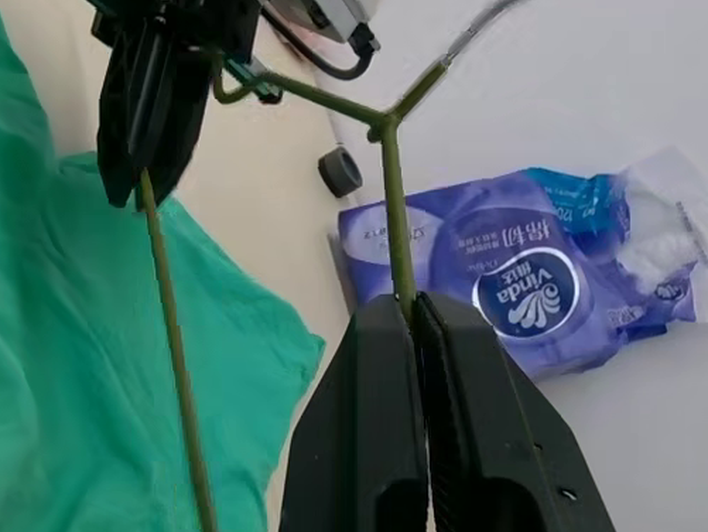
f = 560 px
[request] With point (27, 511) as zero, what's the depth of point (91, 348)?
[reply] 6.4 cm
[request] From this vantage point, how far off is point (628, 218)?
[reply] 61.5 cm
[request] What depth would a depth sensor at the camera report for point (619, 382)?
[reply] 61.2 cm
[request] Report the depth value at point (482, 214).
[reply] 61.0 cm
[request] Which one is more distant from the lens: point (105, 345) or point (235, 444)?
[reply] point (235, 444)
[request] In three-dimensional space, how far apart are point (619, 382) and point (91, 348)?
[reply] 54.7 cm
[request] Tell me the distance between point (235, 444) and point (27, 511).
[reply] 13.9 cm
